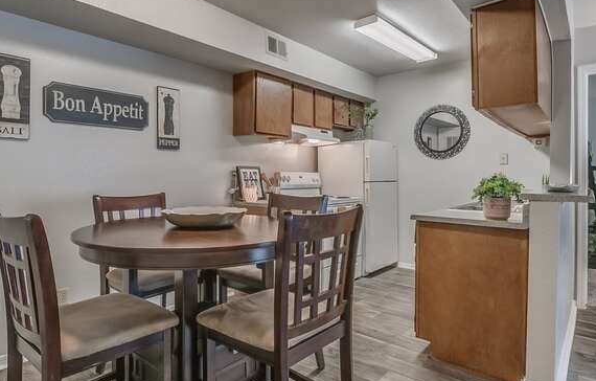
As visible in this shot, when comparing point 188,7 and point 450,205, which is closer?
point 188,7

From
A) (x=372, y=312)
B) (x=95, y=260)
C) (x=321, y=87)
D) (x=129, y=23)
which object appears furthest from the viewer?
(x=321, y=87)

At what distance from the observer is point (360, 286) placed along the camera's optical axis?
145 inches

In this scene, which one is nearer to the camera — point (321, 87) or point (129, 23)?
point (129, 23)

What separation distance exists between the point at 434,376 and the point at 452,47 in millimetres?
2892

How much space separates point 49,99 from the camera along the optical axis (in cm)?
229

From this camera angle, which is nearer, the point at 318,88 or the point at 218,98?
the point at 218,98

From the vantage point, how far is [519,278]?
1905 mm

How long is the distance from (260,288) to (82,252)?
0.92 metres

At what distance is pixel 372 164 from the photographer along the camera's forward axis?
398cm

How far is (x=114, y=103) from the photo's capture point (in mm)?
2607

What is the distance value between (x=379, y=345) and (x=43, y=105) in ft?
8.56

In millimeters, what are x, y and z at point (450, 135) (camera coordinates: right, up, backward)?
(1676, 607, -4126)

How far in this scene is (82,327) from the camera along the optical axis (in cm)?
129

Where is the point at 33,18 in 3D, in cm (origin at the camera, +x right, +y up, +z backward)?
(-160, 104, -219)

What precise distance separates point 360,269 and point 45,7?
3334 millimetres

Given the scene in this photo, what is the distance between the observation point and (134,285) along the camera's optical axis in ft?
6.05

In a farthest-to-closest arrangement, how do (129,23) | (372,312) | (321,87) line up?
(321,87)
(372,312)
(129,23)

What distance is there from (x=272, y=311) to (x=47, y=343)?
754mm

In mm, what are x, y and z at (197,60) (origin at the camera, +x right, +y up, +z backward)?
(-828, 1068, -3004)

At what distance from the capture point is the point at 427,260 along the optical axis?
2218mm

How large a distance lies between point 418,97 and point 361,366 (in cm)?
315

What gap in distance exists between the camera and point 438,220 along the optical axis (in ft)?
7.03
